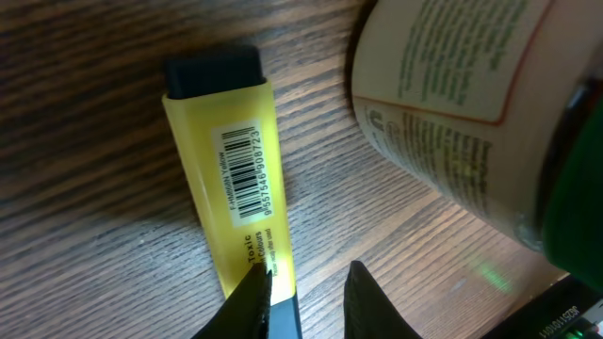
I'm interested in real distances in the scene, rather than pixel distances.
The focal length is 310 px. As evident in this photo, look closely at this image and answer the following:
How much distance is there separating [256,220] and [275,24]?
0.053 m

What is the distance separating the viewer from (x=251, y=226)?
0.088m

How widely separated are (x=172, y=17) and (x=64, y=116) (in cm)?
3.4

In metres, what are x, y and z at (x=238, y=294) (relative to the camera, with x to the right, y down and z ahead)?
(-0.015, 0.029, 0.072)

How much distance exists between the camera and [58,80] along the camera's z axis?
0.217 ft

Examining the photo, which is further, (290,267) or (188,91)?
(290,267)

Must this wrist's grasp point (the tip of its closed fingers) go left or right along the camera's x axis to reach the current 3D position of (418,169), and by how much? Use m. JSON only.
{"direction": "right", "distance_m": 0.031}

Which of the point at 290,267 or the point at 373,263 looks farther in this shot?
the point at 373,263

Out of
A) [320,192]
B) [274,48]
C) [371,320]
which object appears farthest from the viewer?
[320,192]

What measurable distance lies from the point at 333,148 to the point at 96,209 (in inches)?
2.86

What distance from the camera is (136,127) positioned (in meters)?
0.077

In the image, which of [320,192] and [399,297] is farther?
[399,297]

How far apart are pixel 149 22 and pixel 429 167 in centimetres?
7.3

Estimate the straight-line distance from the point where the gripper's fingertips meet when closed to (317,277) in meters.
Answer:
0.042

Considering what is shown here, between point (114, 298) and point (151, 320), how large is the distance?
1.7cm

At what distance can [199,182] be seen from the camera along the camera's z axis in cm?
7.7

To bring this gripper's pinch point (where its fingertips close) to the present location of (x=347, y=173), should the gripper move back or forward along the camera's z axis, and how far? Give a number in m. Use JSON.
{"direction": "forward", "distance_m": 0.019}

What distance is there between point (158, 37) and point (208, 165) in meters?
0.032

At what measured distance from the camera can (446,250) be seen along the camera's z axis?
0.565ft

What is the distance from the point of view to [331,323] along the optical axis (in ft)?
0.510

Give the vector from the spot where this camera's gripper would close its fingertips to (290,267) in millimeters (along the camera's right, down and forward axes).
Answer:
(-3, -1, 7)

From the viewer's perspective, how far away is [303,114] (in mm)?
95

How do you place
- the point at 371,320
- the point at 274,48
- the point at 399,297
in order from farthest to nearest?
the point at 399,297 > the point at 274,48 > the point at 371,320

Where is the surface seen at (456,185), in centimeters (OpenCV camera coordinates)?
(3.5, 0.4, 6.9)

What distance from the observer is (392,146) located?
0.281 feet

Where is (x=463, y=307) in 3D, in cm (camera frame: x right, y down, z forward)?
(11.7, 10.0, 22.0)

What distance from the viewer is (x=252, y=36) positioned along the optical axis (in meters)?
0.079
